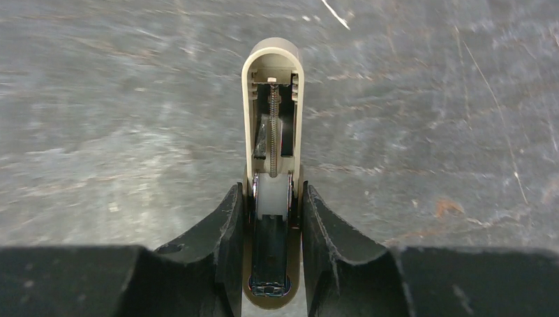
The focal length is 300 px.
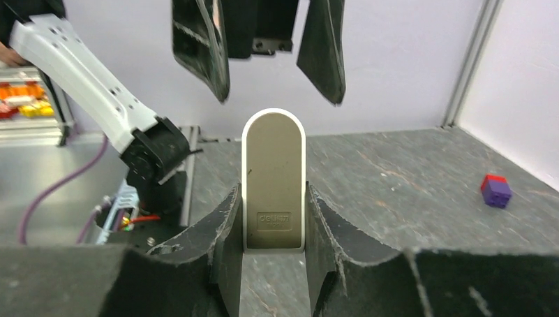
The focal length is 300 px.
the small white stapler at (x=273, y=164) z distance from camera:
125 millimeters
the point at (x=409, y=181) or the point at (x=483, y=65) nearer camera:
the point at (x=409, y=181)
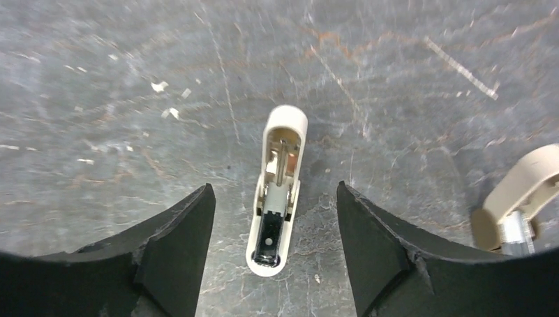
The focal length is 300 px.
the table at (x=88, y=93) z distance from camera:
231 millimeters
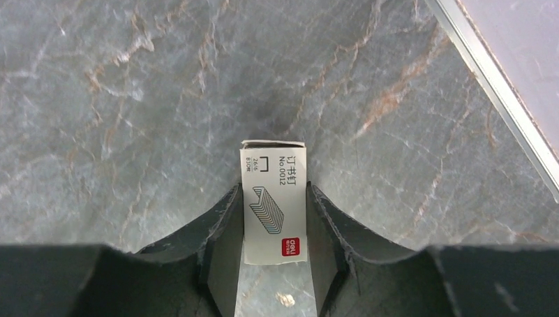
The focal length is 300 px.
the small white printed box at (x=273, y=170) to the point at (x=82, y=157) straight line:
98 millimeters
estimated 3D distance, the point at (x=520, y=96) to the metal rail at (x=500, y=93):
11 millimeters
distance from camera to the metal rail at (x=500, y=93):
159 millimeters
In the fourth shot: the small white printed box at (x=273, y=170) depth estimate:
137 millimeters
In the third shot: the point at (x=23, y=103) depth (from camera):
231 millimeters
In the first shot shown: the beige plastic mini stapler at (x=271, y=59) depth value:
113 millimeters
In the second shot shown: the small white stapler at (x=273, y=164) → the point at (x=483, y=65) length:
868 millimeters
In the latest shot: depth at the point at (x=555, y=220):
164 millimeters
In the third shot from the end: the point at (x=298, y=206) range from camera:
126 millimeters
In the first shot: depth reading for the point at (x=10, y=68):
181 millimeters
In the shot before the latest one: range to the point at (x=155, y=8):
243 millimeters
